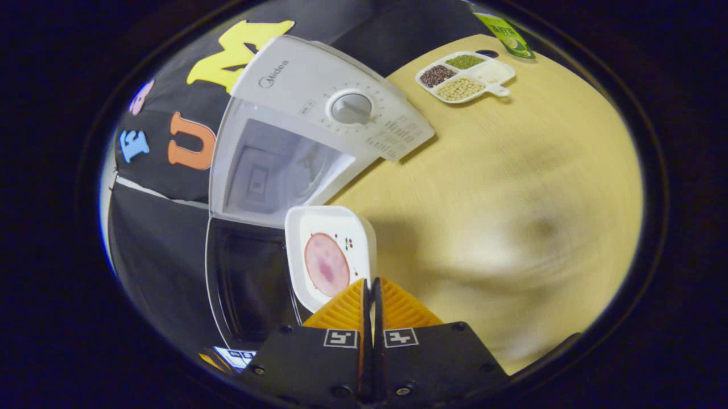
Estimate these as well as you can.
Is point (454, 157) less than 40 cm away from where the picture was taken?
Yep

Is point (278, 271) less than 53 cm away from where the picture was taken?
Yep

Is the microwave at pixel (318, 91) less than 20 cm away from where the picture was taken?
Yep

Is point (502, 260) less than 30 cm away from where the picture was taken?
Yep

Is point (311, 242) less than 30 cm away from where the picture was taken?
Yep

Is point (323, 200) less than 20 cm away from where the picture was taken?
Nope

